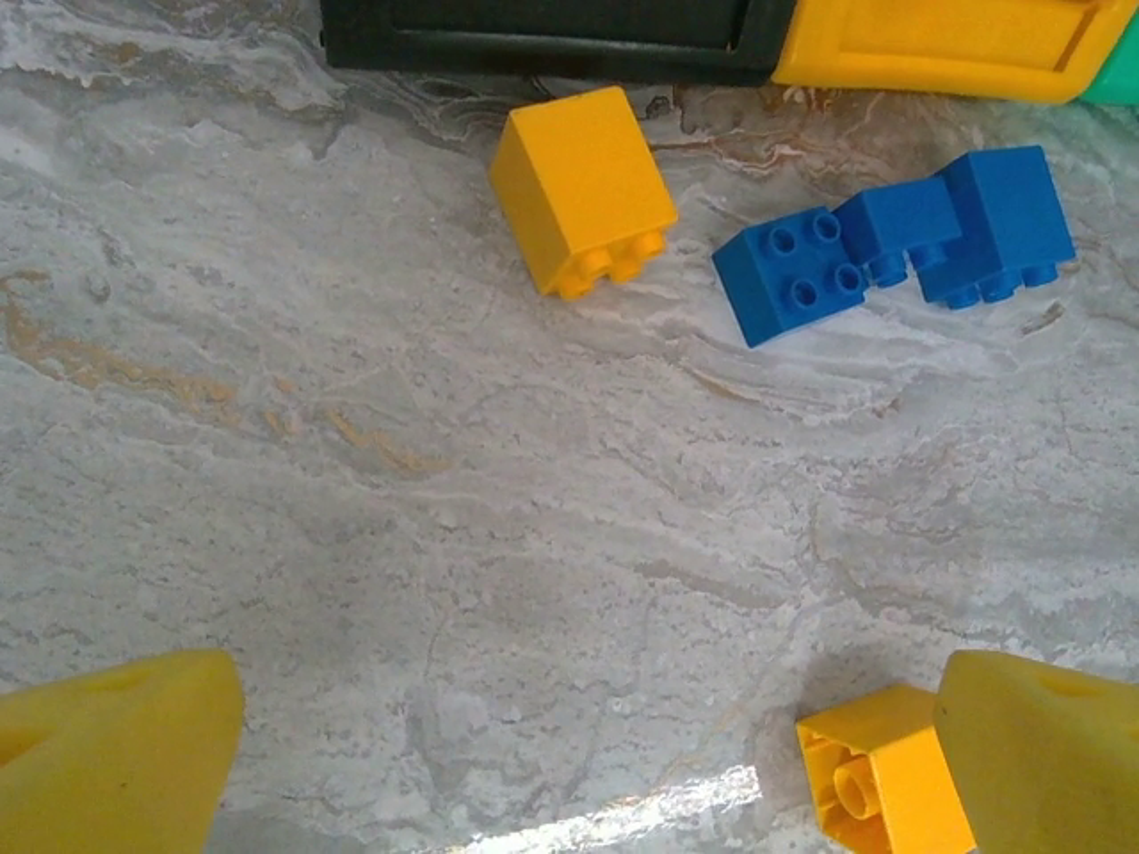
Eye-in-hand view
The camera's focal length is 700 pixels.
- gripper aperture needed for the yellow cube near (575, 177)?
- About 4.1 cm.
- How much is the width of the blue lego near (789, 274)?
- About 3.6 cm.
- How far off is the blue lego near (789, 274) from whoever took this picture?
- About 19.9 cm.
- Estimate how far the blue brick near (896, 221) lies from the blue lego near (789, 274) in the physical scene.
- About 3.4 cm.
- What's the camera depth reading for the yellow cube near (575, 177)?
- About 17.0 cm.
